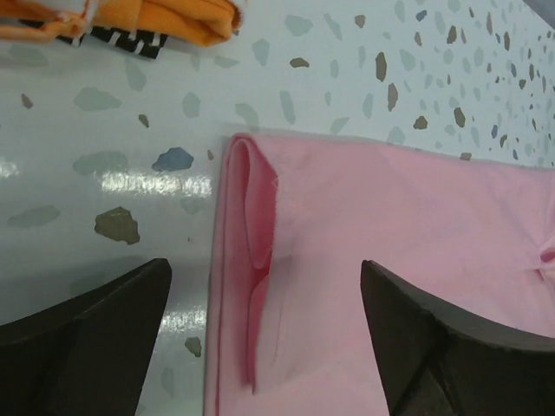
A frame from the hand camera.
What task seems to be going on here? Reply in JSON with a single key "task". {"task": "folding or handling a cloth"}
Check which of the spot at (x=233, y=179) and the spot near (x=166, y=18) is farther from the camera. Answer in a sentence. It would be the spot at (x=233, y=179).
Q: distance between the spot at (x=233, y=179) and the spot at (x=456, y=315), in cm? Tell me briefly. Just about 12.2 cm.
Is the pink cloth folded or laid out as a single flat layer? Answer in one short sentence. The pink cloth is folded over on itself.
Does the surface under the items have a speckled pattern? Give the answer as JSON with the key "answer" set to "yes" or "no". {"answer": "yes"}
